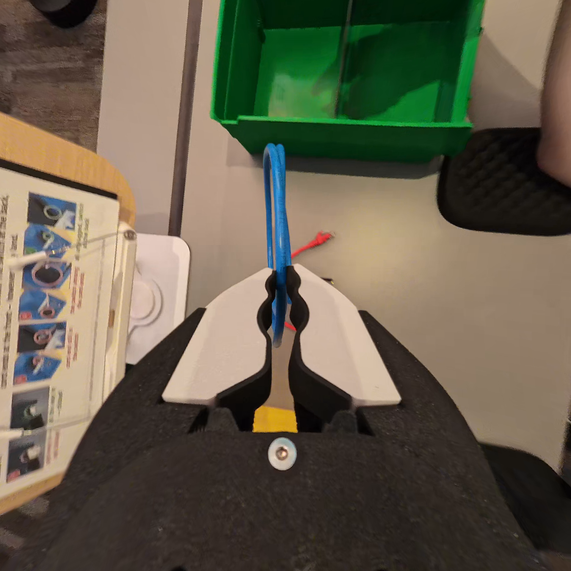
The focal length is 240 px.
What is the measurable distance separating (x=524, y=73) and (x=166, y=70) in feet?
1.711

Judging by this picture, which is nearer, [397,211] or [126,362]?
[397,211]

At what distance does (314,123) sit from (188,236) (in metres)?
0.256

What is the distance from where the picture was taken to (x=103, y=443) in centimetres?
5.4

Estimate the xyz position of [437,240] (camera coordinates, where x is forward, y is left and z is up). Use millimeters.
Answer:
(334, -212, 63)

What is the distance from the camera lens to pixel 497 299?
322 mm

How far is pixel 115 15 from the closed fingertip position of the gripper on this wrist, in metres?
0.603

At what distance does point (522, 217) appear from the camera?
0.298 meters

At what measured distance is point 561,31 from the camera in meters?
0.210

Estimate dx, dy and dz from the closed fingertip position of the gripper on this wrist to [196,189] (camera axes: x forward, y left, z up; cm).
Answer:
(25.2, 14.6, 15.0)

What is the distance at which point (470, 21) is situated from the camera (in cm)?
27.6

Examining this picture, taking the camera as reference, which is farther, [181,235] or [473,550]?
[181,235]

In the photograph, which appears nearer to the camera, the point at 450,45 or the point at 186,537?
the point at 186,537

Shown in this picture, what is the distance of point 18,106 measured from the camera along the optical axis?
4.370 feet

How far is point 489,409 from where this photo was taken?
326 millimetres

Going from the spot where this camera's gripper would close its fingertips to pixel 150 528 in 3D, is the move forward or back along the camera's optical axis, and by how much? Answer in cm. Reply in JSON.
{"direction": "back", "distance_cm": 10.4}

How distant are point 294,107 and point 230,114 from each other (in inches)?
4.30

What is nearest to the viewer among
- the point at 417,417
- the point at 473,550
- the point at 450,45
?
the point at 473,550

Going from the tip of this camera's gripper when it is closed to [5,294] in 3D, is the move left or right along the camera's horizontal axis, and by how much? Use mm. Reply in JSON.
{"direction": "left", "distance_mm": 232}

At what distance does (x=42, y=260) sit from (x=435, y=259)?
1.460 ft

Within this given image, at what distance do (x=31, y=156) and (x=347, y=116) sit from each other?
0.367 metres

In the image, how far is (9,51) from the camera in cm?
132.9

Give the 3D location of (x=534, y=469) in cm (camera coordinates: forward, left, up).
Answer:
(30.3, -31.5, -23.3)

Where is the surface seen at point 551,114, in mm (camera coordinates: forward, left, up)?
(245, -272, 175)

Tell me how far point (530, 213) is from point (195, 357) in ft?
1.359

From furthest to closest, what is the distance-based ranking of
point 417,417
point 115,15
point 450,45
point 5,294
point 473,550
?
point 115,15 → point 450,45 → point 5,294 → point 417,417 → point 473,550

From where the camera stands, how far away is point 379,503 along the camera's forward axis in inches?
1.69
